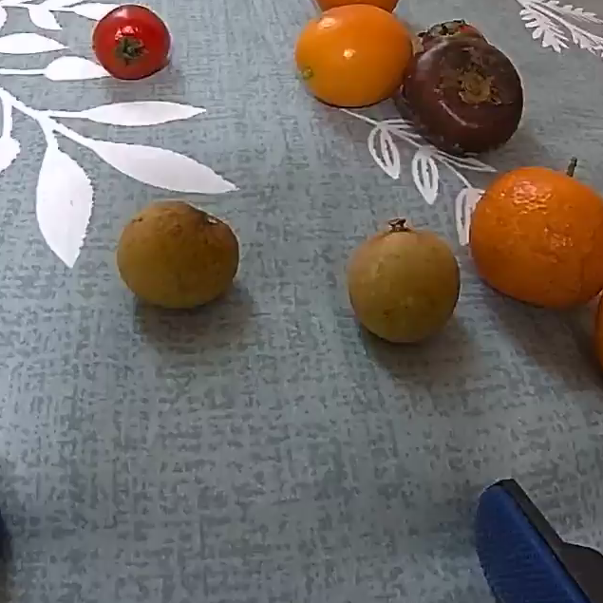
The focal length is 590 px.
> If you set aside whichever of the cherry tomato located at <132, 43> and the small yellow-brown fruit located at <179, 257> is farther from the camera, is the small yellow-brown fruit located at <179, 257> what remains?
Yes.
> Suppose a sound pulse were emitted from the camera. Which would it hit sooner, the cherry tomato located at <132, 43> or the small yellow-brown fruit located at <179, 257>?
The small yellow-brown fruit.
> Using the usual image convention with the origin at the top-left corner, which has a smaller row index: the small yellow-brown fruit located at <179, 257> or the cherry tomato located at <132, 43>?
The cherry tomato.
